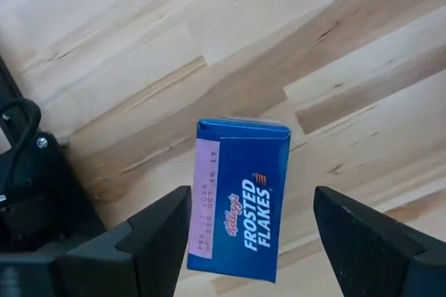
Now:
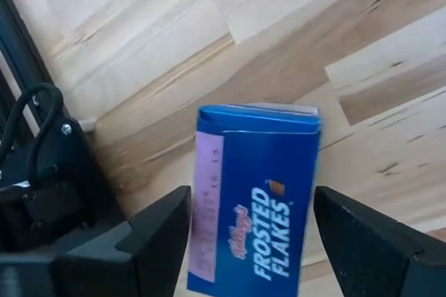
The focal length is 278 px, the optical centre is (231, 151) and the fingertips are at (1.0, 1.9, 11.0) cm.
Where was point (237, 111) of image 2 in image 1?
[228, 123]
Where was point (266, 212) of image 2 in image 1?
[253, 198]
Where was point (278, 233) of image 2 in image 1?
[262, 213]
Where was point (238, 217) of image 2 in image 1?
[231, 203]
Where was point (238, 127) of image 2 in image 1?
[231, 134]
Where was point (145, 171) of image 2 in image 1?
[122, 182]
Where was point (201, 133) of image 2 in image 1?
[201, 139]
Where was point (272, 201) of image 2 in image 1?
[257, 189]
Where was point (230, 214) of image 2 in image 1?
[225, 201]
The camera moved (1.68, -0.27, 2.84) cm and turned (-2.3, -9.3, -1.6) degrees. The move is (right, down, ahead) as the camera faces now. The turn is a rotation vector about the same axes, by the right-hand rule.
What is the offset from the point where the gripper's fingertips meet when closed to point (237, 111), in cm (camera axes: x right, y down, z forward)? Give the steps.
Match in image 1: (228, 123)
Lens distortion: small
Corrected for the turn = (228, 123) rotated by (2.3, 9.3, 1.6) degrees = (275, 112)
Parallax in x = 275 - 237 = 38 px
Pixels from centre = 275 - 231 = 44 px
Depth = (focal length * move right - pixels from centre * move ahead) / parallax = (278 * 1.68 - 44 * 2.84) / 38 = (467.04 - 124.96) / 38 = 342.08 / 38 = 9.0 cm
Right of the camera = (x - centre x) * depth / focal length = (237 - 231) * 9.0 / 278 = 0.2 cm
Down from the camera = (y - centre y) * depth / focal length = (111 - 151) * 9.0 / 278 = -1.3 cm
Offset = (right, down, depth) - fingertips = (0.2, -1.3, 9.0) - (1.0, 1.9, 11.0) = (-0.8, -3.2, -2.0) cm
Between the fingers? no
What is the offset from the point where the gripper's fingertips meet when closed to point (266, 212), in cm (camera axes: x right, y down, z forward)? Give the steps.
Match in image 1: (253, 198)
Lens distortion: small
Corrected for the turn = (253, 198) rotated by (2.3, 9.3, 1.6) degrees = (298, 189)
Parallax in x = 298 - 266 = 32 px
Pixels from centre = 298 - 231 = 67 px
Depth = (focal length * move right - pixels from centre * move ahead) / parallax = (278 * 1.68 - 67 * 2.84) / 32 = (467.04 - 190.28) / 32 = 276.76 / 32 = 8.6 cm
Right of the camera = (x - centre x) * depth / focal length = (266 - 231) * 8.6 / 278 = 1.1 cm
Down from the camera = (y - centre y) * depth / focal length = (212 - 151) * 8.6 / 278 = 1.9 cm
Offset = (right, down, depth) - fingertips = (1.1, 1.9, 8.6) - (1.0, 1.9, 11.0) = (0.1, 0.0, -2.4) cm
Between the fingers? yes
